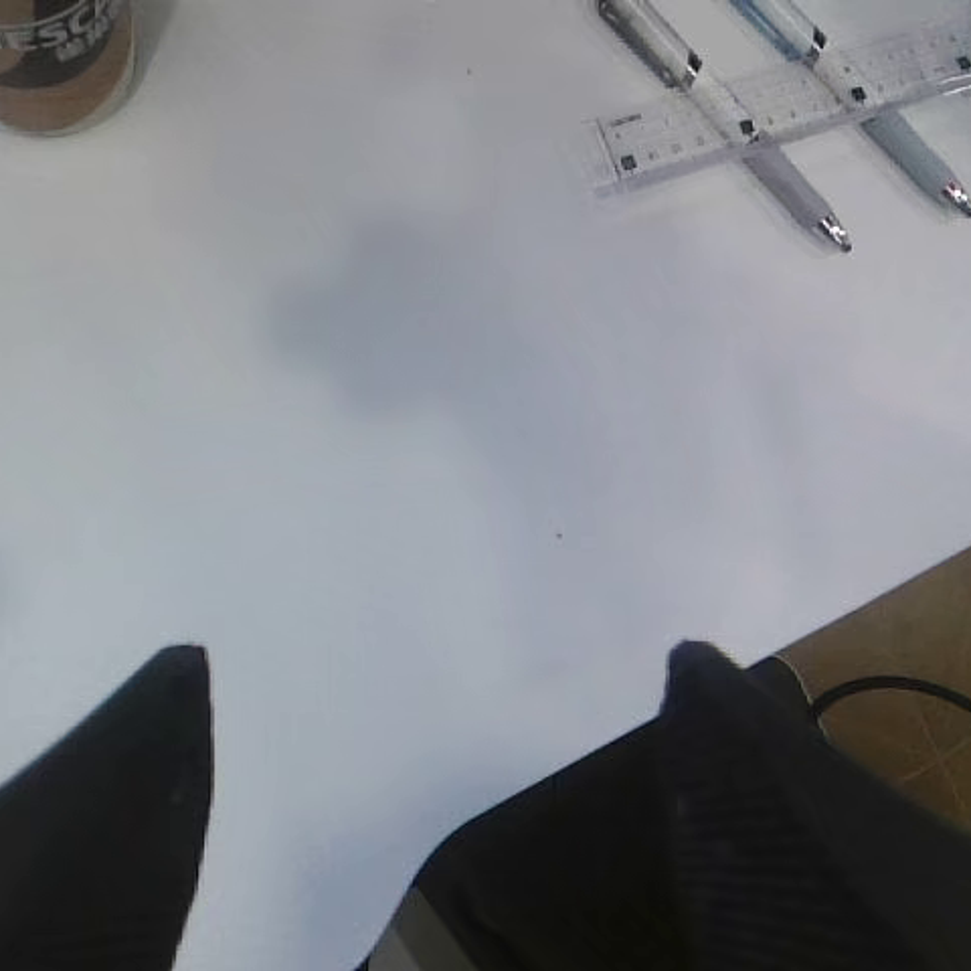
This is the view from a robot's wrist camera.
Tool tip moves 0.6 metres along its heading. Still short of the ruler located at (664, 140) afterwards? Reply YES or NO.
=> NO.
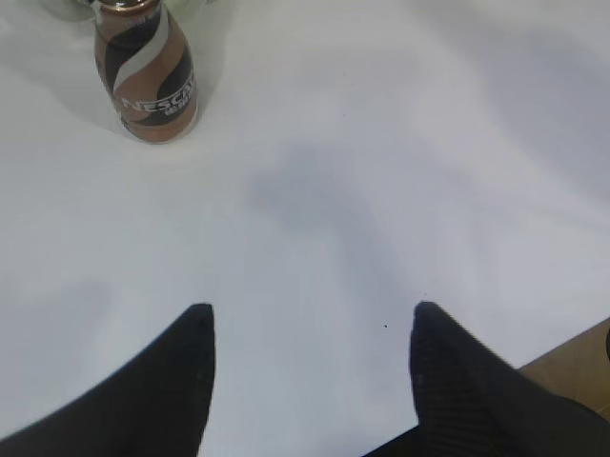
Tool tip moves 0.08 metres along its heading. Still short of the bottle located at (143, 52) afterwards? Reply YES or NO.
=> YES.
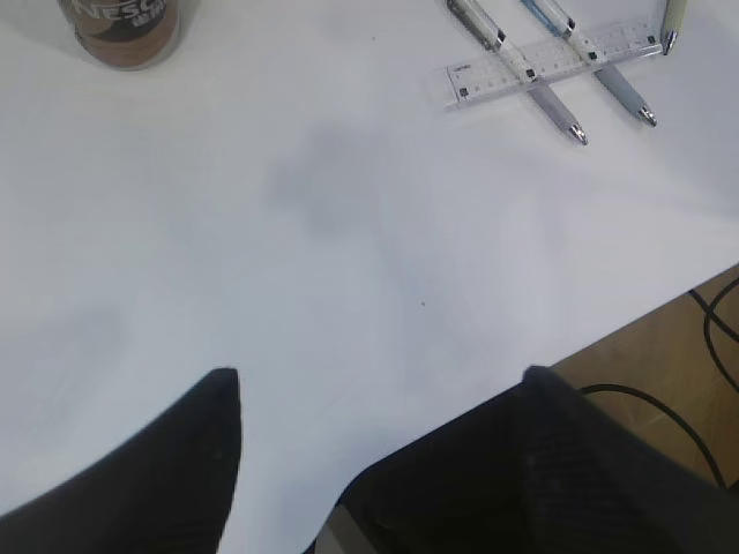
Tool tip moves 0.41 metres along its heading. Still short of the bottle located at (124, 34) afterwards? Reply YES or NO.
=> NO.
